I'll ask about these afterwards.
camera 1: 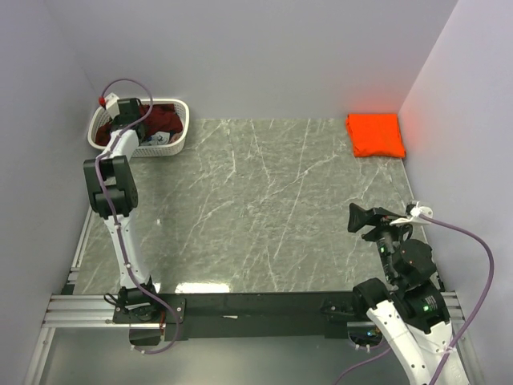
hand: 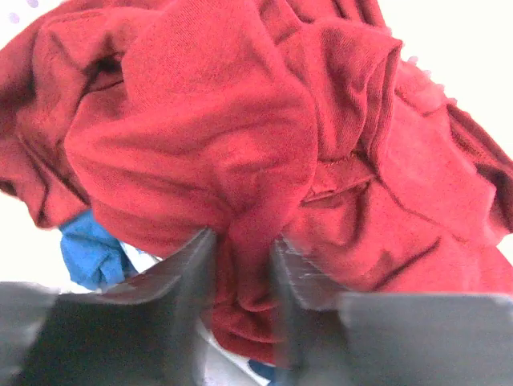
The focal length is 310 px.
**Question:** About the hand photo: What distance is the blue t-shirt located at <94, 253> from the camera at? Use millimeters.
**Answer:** Close to 149 mm.

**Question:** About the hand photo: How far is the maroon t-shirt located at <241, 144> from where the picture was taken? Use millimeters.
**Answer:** The maroon t-shirt located at <241, 144> sits about 131 mm away.

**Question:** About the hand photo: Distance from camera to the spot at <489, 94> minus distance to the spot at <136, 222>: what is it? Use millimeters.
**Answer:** Looks like 34 mm.

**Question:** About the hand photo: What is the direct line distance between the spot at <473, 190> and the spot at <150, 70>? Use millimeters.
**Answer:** It comes to 165 mm.

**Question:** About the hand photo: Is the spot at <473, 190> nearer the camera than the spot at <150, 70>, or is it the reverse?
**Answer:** It looks like the spot at <150, 70> is nearer.

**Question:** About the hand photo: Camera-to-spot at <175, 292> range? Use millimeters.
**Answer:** Estimated at 74 mm.

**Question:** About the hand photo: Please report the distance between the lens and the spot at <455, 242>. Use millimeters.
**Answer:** 158 mm or so.

